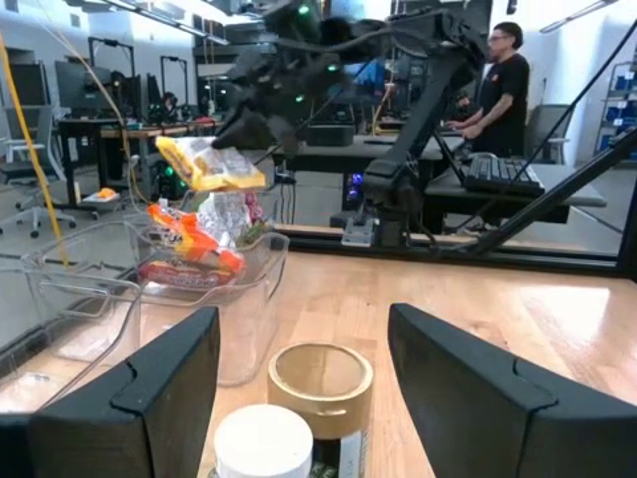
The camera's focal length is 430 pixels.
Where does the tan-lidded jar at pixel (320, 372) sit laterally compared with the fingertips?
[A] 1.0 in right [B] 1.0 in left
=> [A]
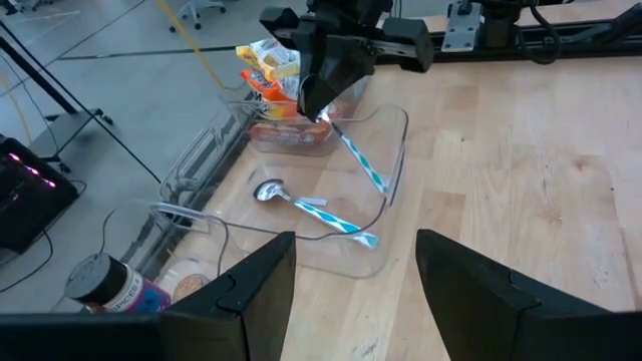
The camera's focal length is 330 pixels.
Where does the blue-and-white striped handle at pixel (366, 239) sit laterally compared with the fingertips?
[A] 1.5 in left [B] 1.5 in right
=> [B]
